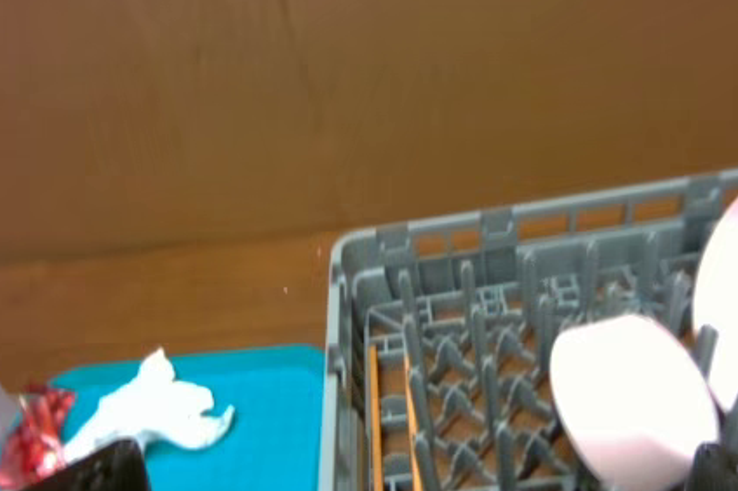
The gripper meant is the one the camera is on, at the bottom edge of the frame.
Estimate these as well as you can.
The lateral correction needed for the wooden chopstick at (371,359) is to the left.
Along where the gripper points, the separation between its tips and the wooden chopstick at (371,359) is 344 millimeters.
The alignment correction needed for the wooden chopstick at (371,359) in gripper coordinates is 40 millimeters left and 211 millimeters down.
